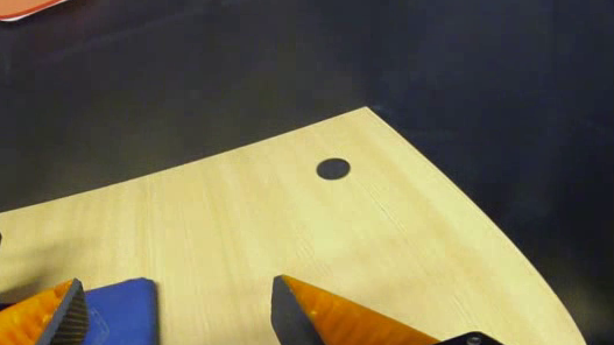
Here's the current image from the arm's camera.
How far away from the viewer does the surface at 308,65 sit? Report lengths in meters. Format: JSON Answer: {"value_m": 0.59}
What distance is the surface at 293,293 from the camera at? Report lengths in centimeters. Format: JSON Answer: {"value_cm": 14}
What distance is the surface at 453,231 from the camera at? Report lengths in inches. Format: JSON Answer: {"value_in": 18}
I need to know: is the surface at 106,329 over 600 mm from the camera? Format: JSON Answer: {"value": false}
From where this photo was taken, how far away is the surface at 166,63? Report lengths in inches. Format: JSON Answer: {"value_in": 19}
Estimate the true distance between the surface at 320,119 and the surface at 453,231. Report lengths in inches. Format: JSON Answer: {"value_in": 14}
